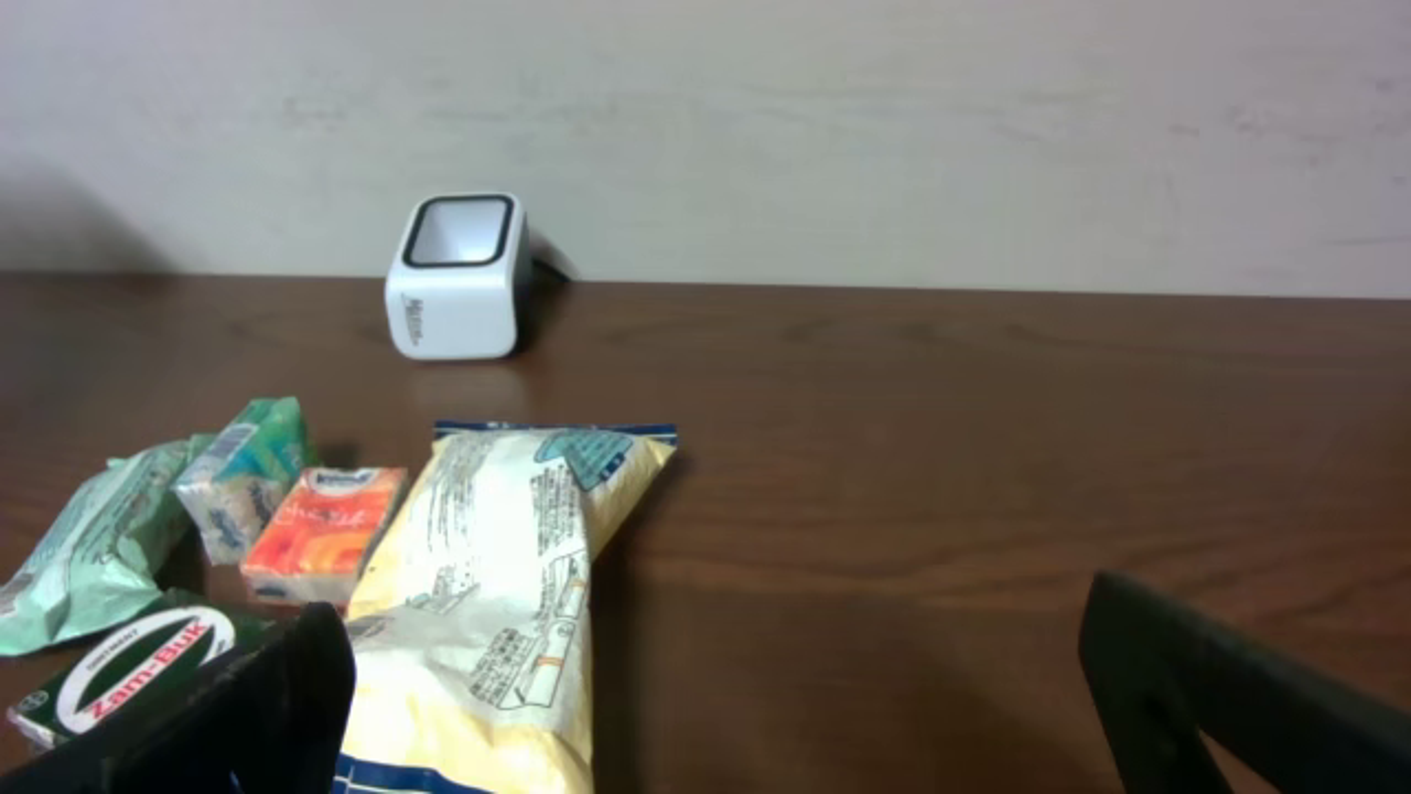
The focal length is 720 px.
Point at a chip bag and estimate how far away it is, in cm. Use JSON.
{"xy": [468, 609], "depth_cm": 26.2}
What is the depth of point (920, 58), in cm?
51.2
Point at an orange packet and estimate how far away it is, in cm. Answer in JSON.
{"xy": [336, 510], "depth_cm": 32.9}
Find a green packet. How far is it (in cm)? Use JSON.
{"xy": [80, 587], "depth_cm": 29.1}
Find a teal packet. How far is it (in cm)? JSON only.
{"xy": [232, 486], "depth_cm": 32.0}
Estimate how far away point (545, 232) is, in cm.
61.2
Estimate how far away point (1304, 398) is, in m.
0.444
